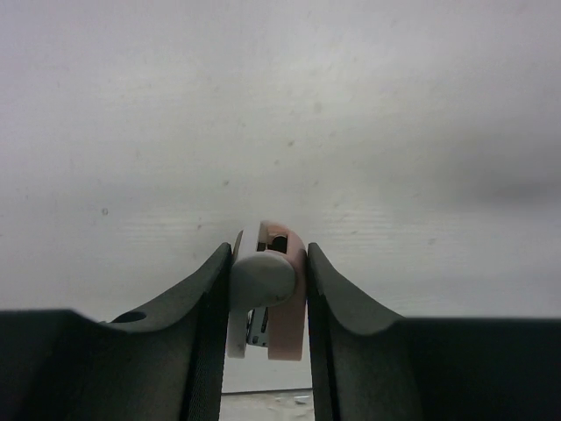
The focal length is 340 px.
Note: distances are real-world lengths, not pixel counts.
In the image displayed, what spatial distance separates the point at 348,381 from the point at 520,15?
30.4 cm

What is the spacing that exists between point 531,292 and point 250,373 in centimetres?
24.2

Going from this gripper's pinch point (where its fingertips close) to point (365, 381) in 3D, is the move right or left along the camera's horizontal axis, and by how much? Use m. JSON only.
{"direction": "right", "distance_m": 0.021}

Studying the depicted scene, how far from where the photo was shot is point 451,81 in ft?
0.823

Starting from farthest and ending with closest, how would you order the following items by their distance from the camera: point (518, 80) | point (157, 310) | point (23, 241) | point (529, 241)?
point (529, 241)
point (518, 80)
point (23, 241)
point (157, 310)

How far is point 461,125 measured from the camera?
0.256 meters

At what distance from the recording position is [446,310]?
27.8cm

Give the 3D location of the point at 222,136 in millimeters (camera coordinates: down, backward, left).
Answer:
(-54, -239, 45)

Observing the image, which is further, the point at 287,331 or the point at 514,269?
the point at 514,269

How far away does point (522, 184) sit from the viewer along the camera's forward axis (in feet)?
0.882

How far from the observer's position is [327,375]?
8.0 centimetres

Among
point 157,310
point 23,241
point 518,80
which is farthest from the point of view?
point 518,80

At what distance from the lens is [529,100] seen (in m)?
0.259

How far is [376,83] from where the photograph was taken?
245 mm

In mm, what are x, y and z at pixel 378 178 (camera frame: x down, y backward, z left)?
(-26, -256, -69)

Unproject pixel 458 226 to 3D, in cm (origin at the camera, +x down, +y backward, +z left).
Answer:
(1.1, -26.8, -13.7)

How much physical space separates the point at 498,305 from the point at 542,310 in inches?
1.63

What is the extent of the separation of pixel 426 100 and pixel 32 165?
0.281m

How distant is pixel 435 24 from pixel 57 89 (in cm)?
26.5

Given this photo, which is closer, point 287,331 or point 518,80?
point 287,331

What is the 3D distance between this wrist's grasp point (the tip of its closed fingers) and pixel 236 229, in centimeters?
10.7

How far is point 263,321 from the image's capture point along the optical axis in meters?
0.142

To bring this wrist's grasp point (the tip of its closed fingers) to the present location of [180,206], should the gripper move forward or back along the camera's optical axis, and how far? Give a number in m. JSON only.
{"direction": "forward", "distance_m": 0.095}

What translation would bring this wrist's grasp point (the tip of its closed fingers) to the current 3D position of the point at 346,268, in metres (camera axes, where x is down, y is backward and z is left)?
(0.018, -0.115, -0.055)

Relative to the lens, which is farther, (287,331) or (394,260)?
(394,260)

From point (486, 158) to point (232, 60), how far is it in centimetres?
20.3

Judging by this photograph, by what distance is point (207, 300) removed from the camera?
0.095 m
